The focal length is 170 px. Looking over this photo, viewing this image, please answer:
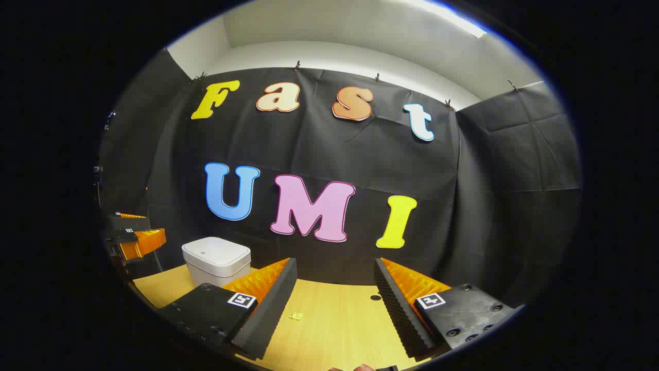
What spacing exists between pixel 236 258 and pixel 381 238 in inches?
23.77

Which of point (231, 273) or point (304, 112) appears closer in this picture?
point (231, 273)

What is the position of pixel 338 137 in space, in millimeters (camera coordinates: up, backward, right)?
(270, -719, 37)

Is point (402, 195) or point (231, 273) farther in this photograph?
point (402, 195)

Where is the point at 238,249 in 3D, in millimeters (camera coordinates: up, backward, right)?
(-235, -475, -318)

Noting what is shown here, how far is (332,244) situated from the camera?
27.92 inches

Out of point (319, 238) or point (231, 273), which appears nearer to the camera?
point (231, 273)

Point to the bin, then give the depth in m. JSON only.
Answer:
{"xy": [216, 260], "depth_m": 0.347}

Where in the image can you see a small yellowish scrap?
(295, 316)

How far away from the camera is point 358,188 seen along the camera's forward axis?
0.70 meters

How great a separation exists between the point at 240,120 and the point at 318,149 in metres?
0.46

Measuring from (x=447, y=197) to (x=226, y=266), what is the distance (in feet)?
3.25

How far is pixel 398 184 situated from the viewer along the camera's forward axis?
27.77 inches

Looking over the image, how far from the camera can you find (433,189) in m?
0.71

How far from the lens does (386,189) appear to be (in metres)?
0.70

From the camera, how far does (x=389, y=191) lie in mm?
704

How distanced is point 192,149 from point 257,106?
448mm

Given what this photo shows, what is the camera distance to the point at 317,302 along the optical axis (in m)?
0.54

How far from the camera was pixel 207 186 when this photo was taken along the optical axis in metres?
0.67
